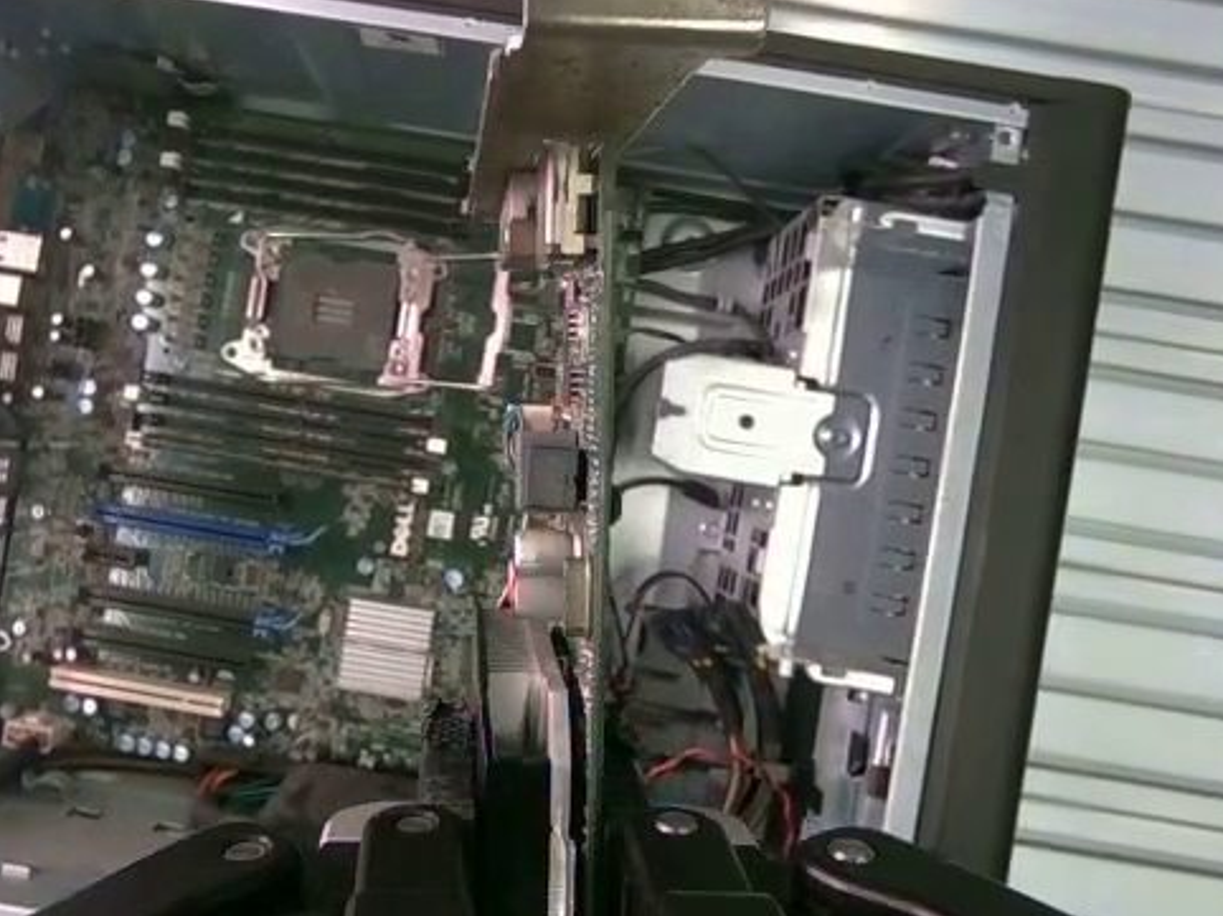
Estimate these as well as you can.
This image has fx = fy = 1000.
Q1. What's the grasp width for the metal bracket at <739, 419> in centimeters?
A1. About 4.7 centimeters.

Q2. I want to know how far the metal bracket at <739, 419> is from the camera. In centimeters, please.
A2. About 40.4 centimeters.

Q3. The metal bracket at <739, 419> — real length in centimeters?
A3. About 8.6 centimeters.

